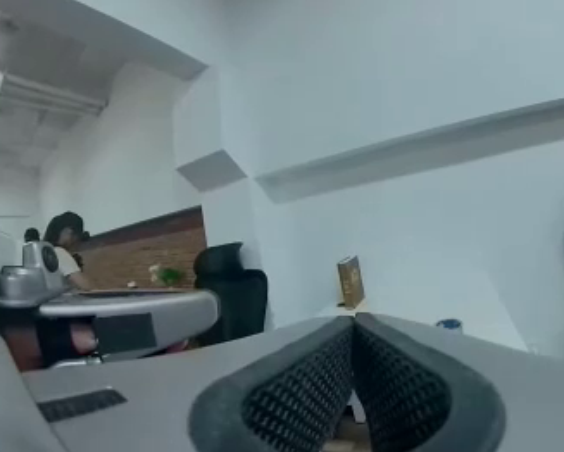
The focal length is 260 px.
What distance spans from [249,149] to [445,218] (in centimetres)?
103.7

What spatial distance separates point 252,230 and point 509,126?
132.1cm

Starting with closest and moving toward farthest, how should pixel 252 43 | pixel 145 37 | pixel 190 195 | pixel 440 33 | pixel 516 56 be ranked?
pixel 516 56
pixel 440 33
pixel 145 37
pixel 252 43
pixel 190 195

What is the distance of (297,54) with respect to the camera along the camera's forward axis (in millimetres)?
1177

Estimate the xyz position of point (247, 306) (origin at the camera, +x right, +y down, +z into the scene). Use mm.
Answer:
(-165, 368, 1236)

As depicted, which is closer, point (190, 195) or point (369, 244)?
point (369, 244)

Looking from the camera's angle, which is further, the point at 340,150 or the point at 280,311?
the point at 280,311

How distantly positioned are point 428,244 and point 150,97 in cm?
234.3

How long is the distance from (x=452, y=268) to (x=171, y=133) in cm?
197.5

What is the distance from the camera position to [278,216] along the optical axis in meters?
1.477

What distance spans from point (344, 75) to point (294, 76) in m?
0.277

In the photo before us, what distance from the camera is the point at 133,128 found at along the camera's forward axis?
7.182 feet

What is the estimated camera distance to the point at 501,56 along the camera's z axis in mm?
647

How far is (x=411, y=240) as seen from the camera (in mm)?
1089

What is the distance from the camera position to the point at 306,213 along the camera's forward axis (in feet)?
4.563

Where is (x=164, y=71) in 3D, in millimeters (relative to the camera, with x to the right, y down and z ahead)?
(-701, -821, 1324)

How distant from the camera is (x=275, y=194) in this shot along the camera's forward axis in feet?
4.856

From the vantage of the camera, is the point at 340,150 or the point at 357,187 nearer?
the point at 340,150

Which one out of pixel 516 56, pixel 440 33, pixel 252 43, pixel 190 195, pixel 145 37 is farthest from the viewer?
pixel 190 195

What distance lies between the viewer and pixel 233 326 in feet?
4.130

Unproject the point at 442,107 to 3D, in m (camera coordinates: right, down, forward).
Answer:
(0.614, -0.464, 0.819)

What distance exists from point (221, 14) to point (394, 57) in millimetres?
1196

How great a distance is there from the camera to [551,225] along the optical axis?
72.1cm
